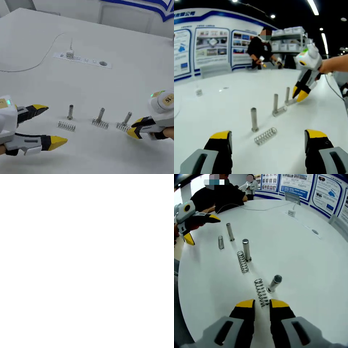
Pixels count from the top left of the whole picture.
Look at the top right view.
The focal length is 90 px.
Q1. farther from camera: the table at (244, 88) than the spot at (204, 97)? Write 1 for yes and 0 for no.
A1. 1

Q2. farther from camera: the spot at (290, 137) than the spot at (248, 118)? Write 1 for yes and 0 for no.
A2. 0

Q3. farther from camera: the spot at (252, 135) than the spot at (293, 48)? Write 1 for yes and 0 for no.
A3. 0

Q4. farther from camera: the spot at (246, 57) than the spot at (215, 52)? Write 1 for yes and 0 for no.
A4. 1

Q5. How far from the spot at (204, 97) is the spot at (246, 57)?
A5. 236 cm

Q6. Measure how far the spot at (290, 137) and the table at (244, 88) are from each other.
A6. 37 cm

